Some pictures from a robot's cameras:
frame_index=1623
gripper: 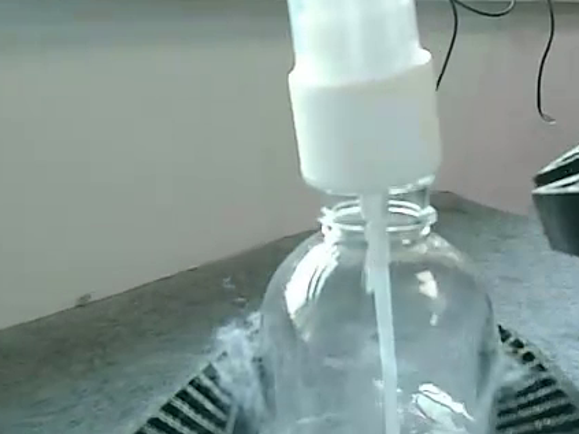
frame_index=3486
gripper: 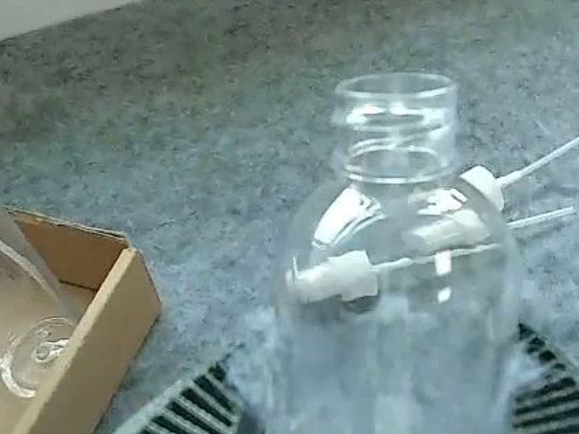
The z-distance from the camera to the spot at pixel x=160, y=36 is 40 cm.
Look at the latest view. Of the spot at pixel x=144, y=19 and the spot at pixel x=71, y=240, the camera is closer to the spot at pixel x=71, y=240.
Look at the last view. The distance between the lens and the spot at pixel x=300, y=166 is 31 cm.
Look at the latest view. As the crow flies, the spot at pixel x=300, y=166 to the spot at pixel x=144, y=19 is 18 cm.
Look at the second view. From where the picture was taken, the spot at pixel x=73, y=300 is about 27 cm away.
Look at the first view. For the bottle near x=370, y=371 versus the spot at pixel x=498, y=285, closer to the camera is the bottle near x=370, y=371.
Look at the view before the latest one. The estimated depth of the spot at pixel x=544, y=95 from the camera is 87 cm.
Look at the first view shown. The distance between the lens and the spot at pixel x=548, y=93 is 88 cm.
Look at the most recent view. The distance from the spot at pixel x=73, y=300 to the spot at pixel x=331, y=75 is 19 cm.
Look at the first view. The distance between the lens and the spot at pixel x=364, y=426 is 10 cm.
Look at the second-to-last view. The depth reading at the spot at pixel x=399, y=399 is 10 cm.
